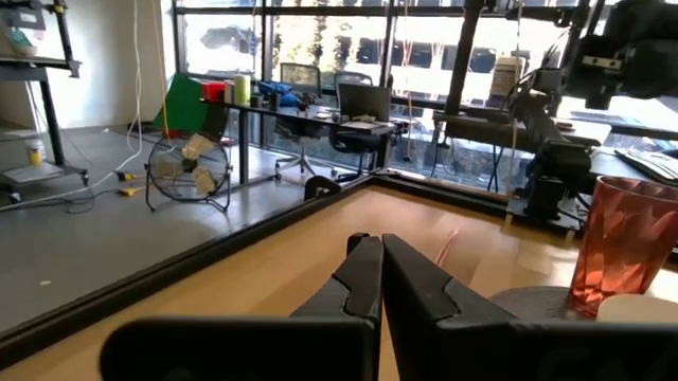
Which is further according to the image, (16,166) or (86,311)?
(16,166)

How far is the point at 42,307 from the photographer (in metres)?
1.464

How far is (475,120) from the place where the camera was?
100.0 centimetres

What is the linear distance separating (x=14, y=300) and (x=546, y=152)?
82.36 inches

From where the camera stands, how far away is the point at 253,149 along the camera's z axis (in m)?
4.016

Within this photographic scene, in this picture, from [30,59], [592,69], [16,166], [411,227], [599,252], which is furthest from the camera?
[16,166]

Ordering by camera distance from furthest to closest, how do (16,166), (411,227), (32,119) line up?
(32,119) > (16,166) > (411,227)

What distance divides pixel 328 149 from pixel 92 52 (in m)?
2.894

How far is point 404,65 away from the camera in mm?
3184

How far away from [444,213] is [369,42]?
2985 millimetres

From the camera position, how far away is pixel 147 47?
13.574 feet

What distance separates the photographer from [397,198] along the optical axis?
736 mm

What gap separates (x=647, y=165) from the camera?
836mm

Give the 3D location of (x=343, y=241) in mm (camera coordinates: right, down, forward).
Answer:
(2, 76, 534)

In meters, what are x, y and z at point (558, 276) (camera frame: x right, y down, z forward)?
(0.311, 0.120, 0.487)

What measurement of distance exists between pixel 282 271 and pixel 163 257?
1.743m

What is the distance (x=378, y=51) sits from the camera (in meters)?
3.255

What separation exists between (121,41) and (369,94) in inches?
136.68

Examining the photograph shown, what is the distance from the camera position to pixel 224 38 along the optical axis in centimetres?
396.2

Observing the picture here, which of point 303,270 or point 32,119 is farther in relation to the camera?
point 32,119

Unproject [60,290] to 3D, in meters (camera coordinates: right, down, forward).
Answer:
(-1.305, 0.453, 1.572)

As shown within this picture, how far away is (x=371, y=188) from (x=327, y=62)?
3.027 meters

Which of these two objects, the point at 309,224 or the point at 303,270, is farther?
the point at 309,224
